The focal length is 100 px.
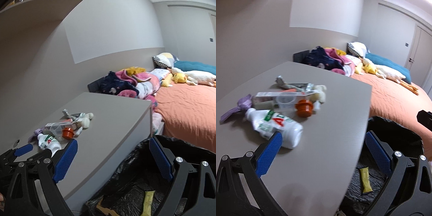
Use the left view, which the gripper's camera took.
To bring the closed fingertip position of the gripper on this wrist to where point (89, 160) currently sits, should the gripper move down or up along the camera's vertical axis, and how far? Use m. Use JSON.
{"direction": "down", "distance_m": 0.096}

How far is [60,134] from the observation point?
327mm

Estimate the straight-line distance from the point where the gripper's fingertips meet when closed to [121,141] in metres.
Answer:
0.159

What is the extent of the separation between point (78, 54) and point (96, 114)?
47.6 centimetres

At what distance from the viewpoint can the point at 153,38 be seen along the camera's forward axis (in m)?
1.500

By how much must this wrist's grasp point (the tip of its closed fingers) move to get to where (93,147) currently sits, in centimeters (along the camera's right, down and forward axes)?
(-5.1, 7.0, 15.1)

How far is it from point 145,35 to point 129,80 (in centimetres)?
125.7

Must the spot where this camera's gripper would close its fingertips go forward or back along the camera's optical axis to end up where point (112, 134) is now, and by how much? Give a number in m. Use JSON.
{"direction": "forward", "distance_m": 0.177}

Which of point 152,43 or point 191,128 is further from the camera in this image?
point 152,43

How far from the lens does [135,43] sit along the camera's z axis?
1089 mm

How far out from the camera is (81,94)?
2.332 ft

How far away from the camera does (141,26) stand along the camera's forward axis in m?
1.165

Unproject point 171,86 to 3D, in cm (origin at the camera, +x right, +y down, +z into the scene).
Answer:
(79.0, -28.5, 108.3)

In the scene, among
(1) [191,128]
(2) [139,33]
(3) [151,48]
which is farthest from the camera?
(3) [151,48]

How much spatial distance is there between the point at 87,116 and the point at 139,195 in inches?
16.61

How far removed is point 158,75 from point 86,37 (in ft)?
3.285

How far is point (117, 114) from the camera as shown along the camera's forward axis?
15.11 inches

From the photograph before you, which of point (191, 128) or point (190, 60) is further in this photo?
point (190, 60)

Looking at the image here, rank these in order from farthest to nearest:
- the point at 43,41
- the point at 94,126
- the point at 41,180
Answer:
the point at 43,41 → the point at 94,126 → the point at 41,180

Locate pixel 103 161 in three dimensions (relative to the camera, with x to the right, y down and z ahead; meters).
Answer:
(-0.013, 0.134, 0.233)

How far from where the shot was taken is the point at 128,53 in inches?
40.61

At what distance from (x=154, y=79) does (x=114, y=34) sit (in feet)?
1.971

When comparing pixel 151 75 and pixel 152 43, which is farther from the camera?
pixel 152 43

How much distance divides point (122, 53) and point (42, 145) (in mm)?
1030

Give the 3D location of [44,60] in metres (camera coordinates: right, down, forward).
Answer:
(-0.380, -0.282, 0.473)

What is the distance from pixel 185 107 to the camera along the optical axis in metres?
0.706

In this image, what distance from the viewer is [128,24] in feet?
3.114
